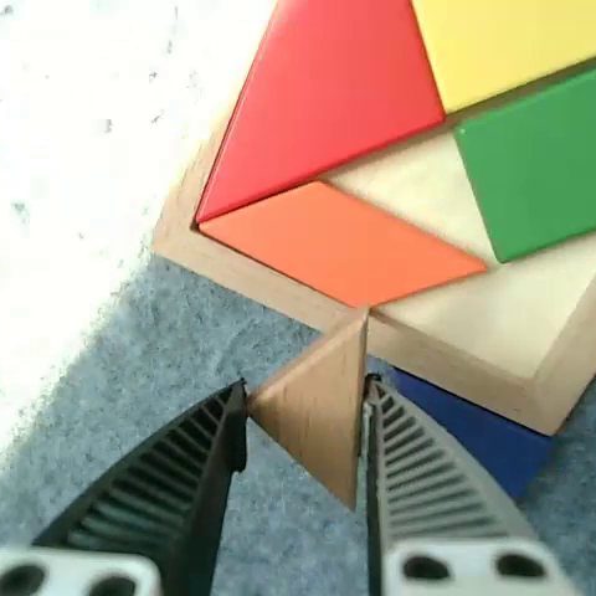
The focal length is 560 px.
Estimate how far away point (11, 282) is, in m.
0.176
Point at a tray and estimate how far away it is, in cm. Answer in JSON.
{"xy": [263, 273], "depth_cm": 15.2}
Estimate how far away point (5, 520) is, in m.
0.204
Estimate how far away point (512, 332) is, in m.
0.150
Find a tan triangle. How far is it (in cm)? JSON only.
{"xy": [319, 416], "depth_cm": 11.6}
